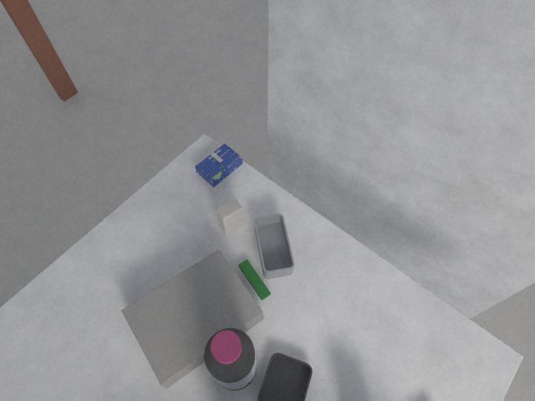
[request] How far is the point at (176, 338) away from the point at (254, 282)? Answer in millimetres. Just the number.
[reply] 131
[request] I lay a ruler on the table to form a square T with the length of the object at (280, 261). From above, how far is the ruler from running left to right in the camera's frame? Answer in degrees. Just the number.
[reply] 11
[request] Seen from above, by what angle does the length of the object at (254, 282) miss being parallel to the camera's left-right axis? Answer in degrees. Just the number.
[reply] 56
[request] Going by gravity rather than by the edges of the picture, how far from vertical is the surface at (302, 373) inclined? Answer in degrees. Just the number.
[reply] 90
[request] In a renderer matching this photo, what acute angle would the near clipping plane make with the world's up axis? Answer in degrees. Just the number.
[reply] 60
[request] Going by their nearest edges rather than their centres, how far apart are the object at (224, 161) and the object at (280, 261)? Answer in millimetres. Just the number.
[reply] 100
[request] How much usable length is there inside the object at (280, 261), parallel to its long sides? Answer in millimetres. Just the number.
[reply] 84
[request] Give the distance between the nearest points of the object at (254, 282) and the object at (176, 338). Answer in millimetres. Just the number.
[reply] 13
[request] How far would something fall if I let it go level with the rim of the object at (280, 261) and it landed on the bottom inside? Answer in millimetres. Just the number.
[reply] 25
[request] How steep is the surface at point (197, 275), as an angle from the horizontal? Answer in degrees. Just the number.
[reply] 0
